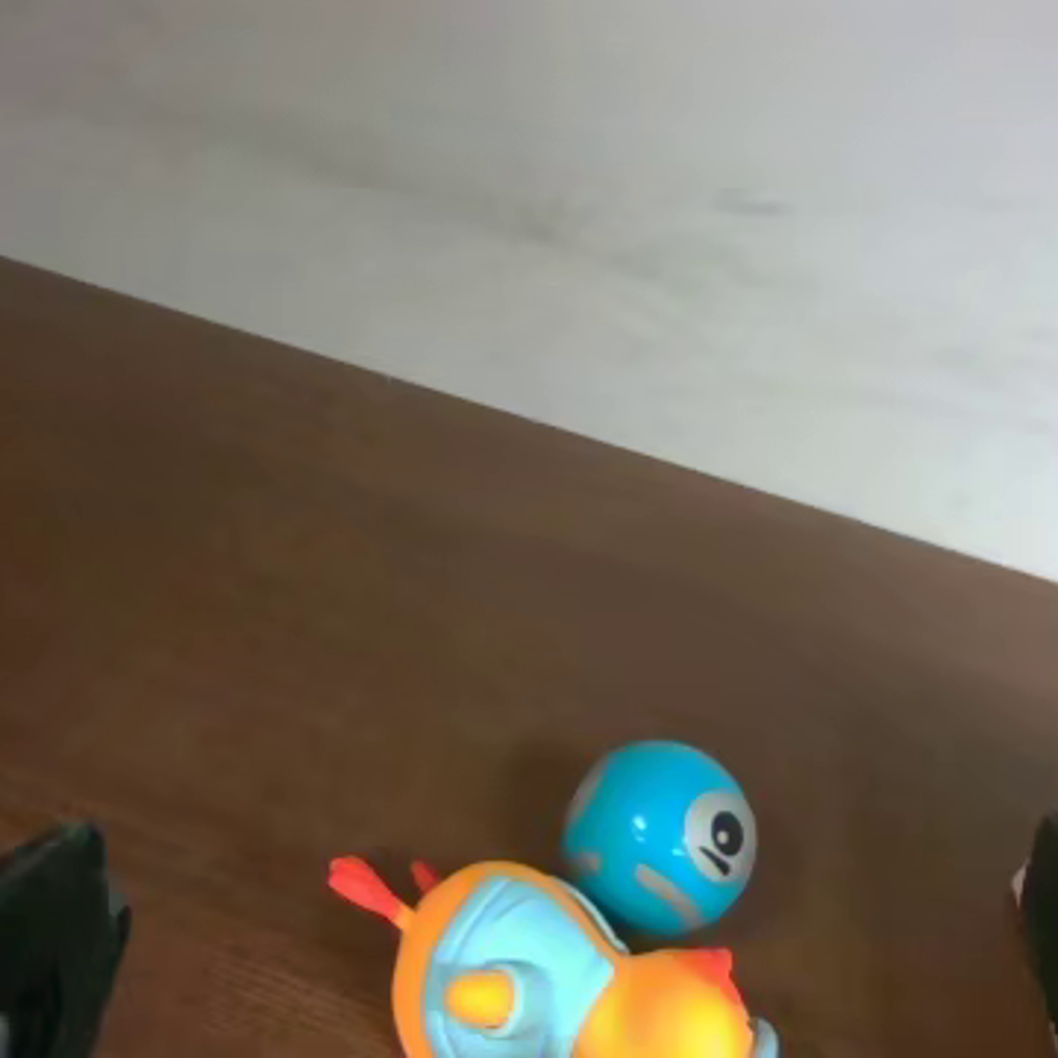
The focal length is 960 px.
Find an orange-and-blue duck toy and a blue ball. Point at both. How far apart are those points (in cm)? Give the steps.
Orange-and-blue duck toy: pixel (524, 983), depth: about 22.0 cm
Blue ball: pixel (659, 821), depth: about 27.2 cm
Difference across the image: about 4.2 cm
Depth difference = 27.2 - 22.0 = 5.2 cm
Straight-line distance = sqrt(difference across the image^2 + depth difference^2) = sqrt(4.2^2 + 5.2^2) = 6.7 cm
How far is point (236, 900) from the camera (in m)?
0.277
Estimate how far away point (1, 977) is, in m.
0.076
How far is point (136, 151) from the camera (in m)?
0.628
